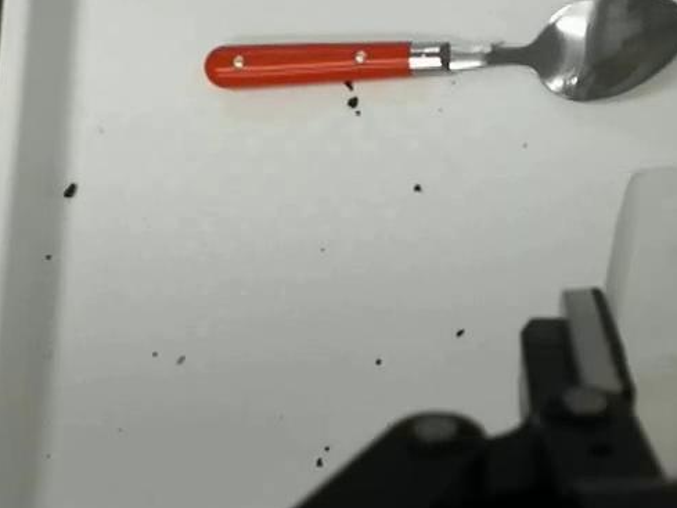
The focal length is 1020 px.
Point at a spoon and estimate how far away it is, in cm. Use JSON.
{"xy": [611, 40], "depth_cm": 37.6}
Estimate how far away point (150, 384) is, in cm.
41.2
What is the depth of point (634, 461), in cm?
11.6
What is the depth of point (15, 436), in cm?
41.3
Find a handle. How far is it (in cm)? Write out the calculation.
Pixel: (266, 65)
Endpoints: (205, 67), (413, 62)
Size in pixels = √((413 − 205)² + (67 − 62)²) = 208 px
Actual size ≈ 8.4 cm
Distance = focal length × actual size / size in pixels = 1020 × 8.4 / 208 = 41.2 cm
